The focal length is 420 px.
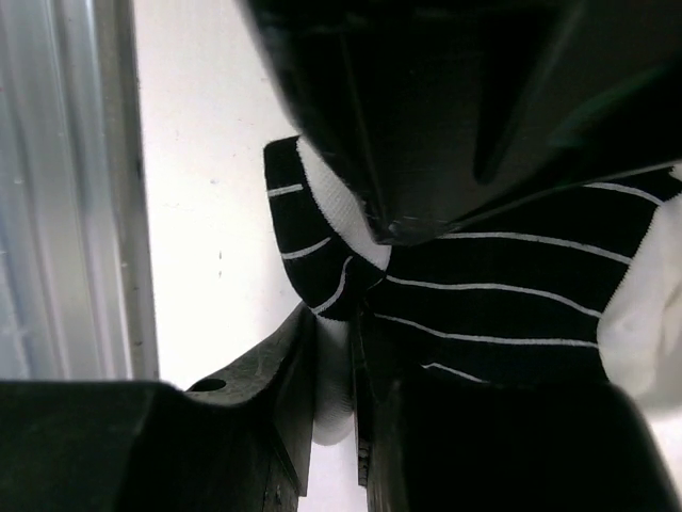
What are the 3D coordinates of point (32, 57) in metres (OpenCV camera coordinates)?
(-0.120, -0.074, 0.157)

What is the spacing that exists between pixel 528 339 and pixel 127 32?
0.552ft

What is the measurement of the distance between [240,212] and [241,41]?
0.190ft

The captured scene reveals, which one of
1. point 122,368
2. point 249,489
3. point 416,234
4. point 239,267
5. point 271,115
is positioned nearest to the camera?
point 249,489

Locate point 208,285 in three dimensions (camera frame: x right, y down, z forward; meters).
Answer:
(-0.058, 0.013, 0.173)

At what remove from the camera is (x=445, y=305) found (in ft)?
0.43

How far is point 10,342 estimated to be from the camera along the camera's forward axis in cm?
21.9

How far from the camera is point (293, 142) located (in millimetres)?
113

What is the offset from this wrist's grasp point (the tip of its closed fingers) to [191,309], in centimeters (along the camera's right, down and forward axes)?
(-6.3, 0.6, 3.1)

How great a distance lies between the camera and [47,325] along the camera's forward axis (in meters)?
0.21

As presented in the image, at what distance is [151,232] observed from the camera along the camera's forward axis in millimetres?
172

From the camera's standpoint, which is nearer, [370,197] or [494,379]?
[370,197]

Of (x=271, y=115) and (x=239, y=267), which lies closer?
(x=271, y=115)

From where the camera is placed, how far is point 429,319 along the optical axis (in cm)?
13.3

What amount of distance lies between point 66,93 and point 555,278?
0.605 feet

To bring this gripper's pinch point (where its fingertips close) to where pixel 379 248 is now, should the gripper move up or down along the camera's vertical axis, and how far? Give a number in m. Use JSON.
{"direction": "up", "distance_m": 0.020}

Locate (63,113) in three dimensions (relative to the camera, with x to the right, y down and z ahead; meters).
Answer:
(-0.112, -0.055, 0.162)

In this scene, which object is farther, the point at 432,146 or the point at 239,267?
the point at 239,267

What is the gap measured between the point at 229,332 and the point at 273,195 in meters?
0.09

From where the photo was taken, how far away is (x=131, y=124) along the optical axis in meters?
0.16

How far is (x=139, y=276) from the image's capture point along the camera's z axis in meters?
0.18

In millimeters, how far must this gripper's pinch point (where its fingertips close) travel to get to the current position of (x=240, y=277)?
43

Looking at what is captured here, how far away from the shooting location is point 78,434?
0.104ft

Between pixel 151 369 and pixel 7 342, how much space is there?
0.288 feet

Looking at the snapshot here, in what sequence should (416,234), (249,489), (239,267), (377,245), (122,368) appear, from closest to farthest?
1. (249,489)
2. (416,234)
3. (377,245)
4. (239,267)
5. (122,368)

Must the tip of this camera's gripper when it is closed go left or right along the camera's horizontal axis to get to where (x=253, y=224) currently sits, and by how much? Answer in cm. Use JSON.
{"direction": "left", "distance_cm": 3.1}

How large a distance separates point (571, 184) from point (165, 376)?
193 millimetres
